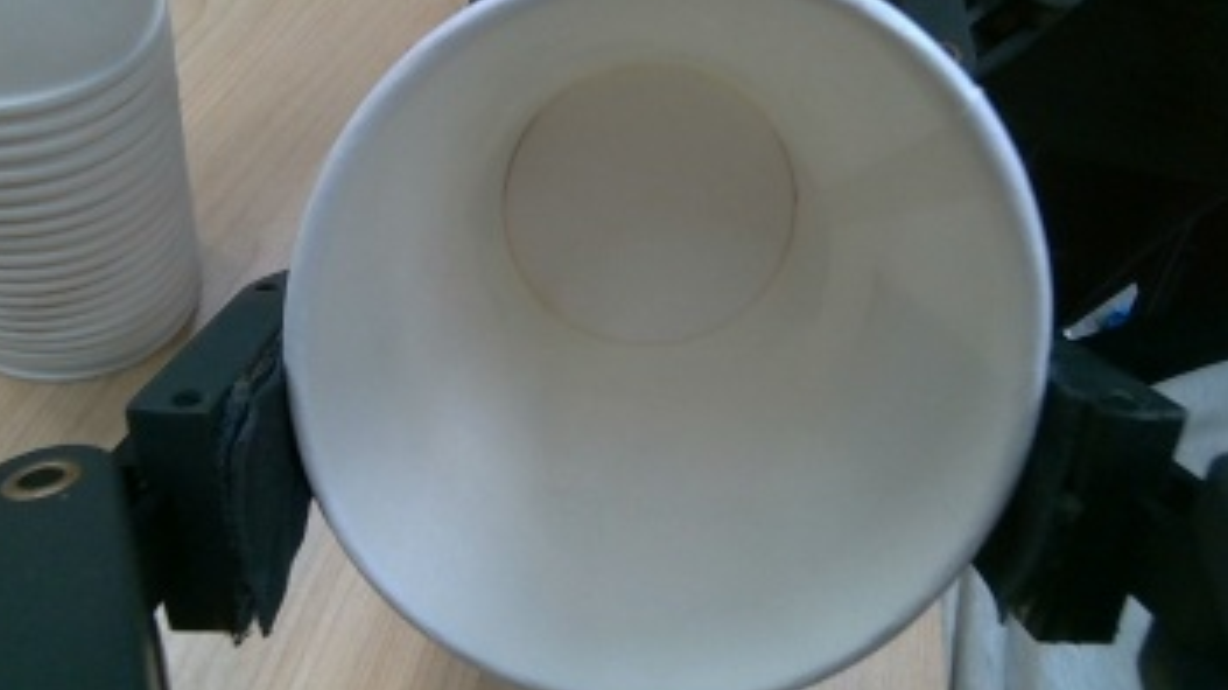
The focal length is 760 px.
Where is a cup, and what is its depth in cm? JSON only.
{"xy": [662, 316], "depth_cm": 15.0}
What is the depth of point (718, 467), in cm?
10.9
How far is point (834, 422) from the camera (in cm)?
9.9
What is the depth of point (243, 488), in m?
0.073
